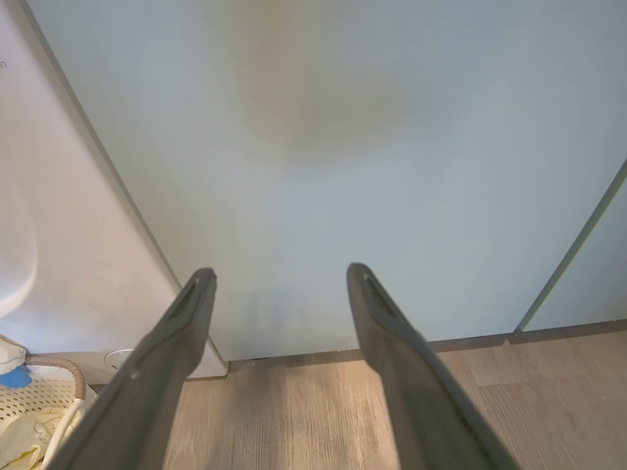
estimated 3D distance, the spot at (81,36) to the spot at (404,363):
22.8cm
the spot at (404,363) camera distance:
7.4cm
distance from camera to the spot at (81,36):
16.4cm
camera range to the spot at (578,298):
43.0cm
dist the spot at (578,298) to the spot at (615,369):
19.4cm
